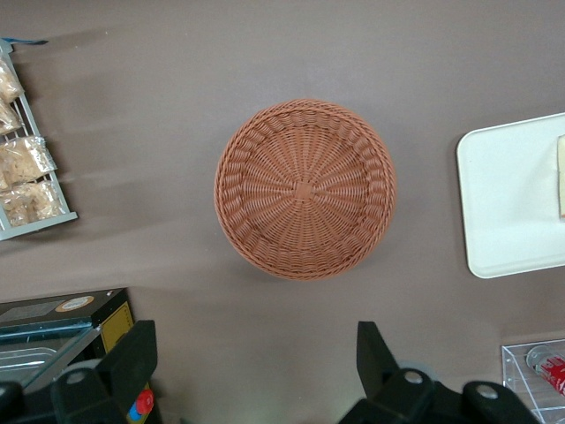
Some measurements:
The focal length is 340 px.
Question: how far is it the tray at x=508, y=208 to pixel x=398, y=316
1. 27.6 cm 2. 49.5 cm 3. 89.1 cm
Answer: 1.

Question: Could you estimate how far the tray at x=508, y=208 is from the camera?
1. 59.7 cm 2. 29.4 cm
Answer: 1.

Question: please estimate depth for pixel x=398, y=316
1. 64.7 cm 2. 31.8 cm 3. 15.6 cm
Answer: 1.

